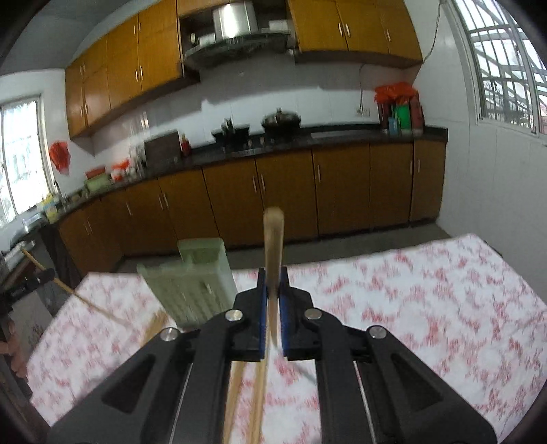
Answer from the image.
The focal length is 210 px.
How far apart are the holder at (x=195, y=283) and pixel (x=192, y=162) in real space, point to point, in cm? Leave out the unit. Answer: 138.9
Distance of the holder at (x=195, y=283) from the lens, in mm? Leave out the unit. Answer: 267
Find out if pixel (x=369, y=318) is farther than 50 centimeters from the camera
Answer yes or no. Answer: No.
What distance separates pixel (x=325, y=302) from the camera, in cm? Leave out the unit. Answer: 35.3
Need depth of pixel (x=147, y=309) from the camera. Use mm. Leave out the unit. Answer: 373
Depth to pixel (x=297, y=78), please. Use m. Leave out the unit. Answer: 1.568
